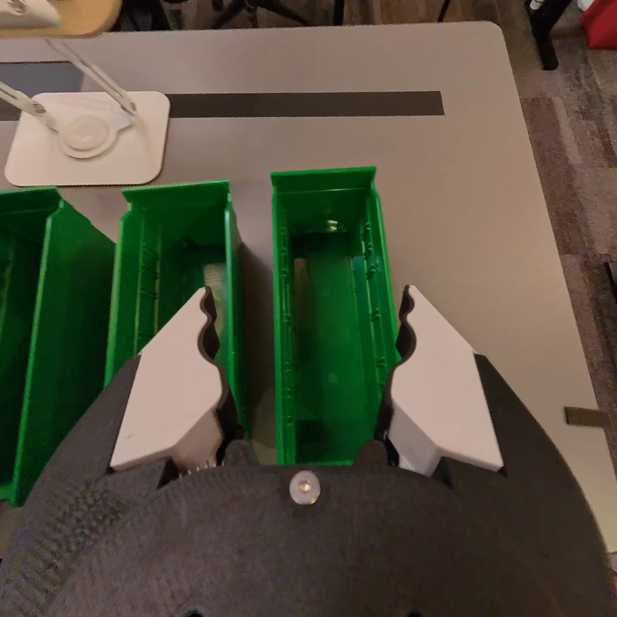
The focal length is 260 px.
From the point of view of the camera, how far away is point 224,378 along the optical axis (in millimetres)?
76

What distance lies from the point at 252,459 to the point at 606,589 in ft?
0.206

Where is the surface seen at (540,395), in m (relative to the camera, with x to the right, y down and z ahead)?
(0.271, 0.101, 0.302)

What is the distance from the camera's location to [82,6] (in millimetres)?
223

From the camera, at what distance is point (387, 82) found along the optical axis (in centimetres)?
41.2

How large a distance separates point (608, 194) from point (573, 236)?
0.341m

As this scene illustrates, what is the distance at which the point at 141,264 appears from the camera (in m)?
0.263

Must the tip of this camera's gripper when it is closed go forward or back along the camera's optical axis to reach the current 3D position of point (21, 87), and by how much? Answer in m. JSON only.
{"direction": "forward", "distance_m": 0.267}

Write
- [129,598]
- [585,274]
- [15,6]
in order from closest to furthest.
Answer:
[129,598] < [15,6] < [585,274]

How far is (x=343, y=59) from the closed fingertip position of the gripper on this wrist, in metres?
0.481

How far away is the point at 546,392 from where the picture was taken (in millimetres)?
302

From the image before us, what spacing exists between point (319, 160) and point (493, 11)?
2.461 meters

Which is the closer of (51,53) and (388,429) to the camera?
(388,429)

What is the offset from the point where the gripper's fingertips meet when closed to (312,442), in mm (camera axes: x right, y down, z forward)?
(4, 166, 140)

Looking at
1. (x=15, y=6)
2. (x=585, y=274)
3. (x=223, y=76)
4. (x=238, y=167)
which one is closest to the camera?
(x=15, y=6)

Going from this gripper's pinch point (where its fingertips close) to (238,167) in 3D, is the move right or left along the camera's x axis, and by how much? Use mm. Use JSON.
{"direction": "left", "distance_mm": 103}

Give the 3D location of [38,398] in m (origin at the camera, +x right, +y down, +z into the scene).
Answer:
(-0.229, 0.077, 0.220)

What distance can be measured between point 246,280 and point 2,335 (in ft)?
0.866

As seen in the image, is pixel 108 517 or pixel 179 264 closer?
pixel 108 517

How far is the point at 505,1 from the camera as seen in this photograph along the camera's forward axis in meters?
1.705

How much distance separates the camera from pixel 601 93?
1.520 m

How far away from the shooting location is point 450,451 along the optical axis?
0.196 ft

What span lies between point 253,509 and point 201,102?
534mm

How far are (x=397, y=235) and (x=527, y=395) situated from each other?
0.810 feet

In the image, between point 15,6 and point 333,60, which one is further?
point 333,60

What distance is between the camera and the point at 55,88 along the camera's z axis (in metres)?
0.418

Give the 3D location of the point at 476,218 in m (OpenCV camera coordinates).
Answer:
(0.231, -0.124, 0.356)
